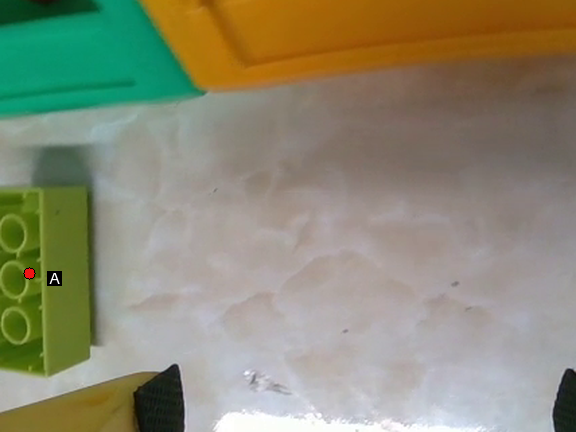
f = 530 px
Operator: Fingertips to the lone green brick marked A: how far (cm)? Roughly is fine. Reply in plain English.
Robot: Approximately 14 cm.
